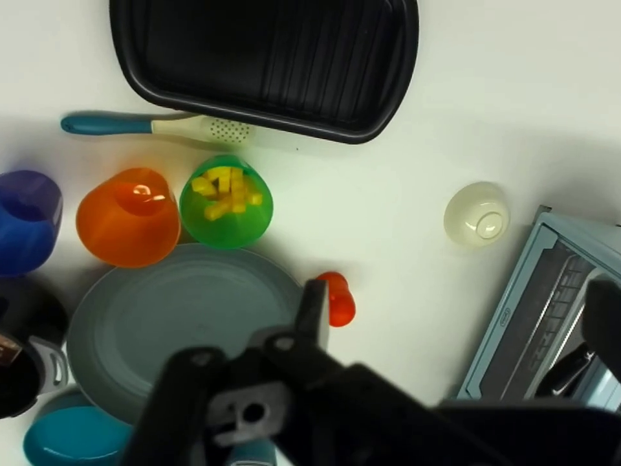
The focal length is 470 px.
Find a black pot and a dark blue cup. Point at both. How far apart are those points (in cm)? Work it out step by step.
Black pot: at (4, 314), depth ≈ 40.4 cm
Dark blue cup: at (2, 226), depth ≈ 41.7 cm
Offset in the image plane ≈ 7.6 cm
Depth offset = 41.7 - 40.4 = 1.3 cm
Total distance = √(offset in the image plane² + depth offset²) = √(7.6² + 1.3²) = 7.7 cm
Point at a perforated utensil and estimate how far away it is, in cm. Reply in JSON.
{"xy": [114, 124], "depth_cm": 41.4}
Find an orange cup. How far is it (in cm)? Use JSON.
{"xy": [128, 233], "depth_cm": 43.9}
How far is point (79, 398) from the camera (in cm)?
52.1
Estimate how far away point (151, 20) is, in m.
0.397
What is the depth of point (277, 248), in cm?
52.3
